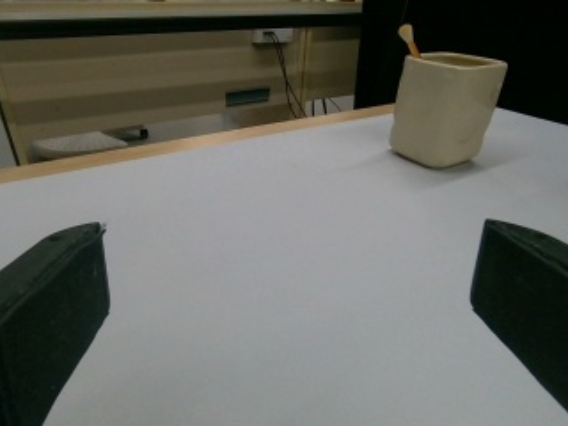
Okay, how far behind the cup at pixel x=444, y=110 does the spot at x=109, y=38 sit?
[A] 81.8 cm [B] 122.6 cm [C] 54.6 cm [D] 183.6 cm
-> A
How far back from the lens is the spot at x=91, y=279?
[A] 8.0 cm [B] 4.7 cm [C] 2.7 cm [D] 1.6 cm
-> A
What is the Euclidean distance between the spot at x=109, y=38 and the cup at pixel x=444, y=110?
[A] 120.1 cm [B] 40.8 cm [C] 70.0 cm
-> A
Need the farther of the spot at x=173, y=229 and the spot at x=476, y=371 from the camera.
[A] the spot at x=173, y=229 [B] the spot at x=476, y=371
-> A
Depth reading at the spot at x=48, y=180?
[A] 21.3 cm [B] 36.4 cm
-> B
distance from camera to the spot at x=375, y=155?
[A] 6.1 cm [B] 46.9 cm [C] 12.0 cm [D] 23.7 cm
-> B
